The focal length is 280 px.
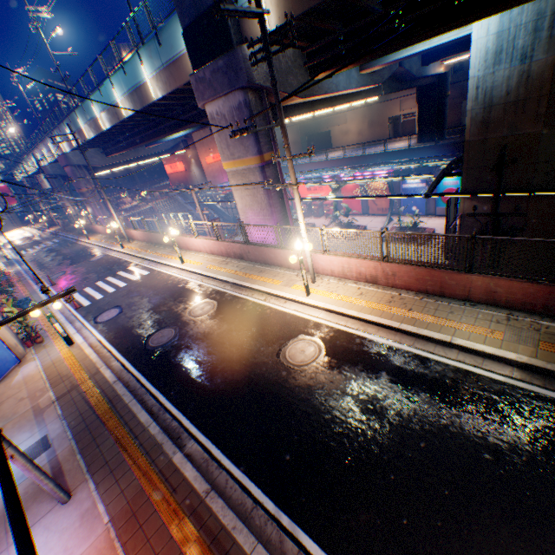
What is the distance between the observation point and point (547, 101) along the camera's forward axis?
13.0 metres

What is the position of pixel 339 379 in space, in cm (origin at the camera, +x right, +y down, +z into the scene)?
(169, 278, 757)

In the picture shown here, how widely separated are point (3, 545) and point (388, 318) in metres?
10.6

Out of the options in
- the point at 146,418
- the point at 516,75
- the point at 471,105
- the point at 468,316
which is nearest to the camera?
the point at 146,418

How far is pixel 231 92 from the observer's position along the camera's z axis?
41.2 feet

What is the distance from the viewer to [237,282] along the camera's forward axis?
44.9 ft

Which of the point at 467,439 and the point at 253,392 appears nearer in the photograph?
the point at 467,439

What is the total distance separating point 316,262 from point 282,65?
9191mm

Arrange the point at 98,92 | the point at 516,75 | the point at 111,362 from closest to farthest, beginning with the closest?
1. the point at 111,362
2. the point at 516,75
3. the point at 98,92

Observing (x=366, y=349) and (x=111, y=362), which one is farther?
(x=111, y=362)

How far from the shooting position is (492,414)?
19.4 feet

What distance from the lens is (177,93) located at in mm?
17672

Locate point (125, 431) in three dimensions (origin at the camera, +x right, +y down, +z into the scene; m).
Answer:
(-4.08, 4.13, 7.45)

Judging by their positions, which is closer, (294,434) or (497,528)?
(497,528)

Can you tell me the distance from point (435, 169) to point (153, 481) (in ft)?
106

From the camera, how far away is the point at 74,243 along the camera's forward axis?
110 feet

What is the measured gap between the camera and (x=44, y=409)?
8938mm

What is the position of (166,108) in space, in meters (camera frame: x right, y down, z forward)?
(-8.22, -12.54, 20.62)

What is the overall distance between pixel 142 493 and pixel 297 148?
6442 centimetres

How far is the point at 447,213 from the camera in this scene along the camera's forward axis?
18.5 metres

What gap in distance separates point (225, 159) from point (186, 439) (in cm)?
1318

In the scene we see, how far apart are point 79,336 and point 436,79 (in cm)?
4117

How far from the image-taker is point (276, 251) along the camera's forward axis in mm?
13539
